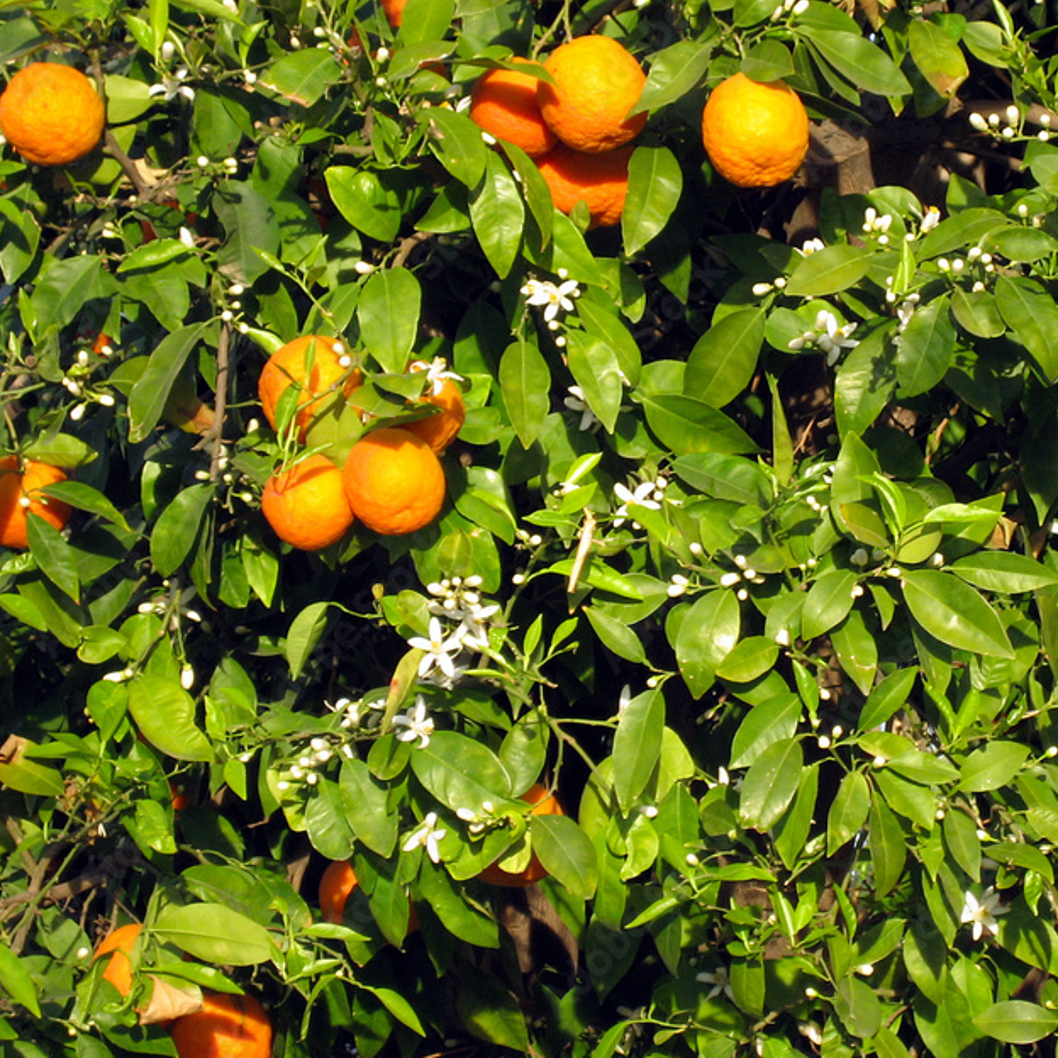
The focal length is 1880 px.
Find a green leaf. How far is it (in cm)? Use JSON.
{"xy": [636, 748], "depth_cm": 117.5}
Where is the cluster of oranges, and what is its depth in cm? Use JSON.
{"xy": [604, 70], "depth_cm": 117.7}
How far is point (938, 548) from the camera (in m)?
1.185
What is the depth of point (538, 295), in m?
1.193
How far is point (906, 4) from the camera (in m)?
1.337
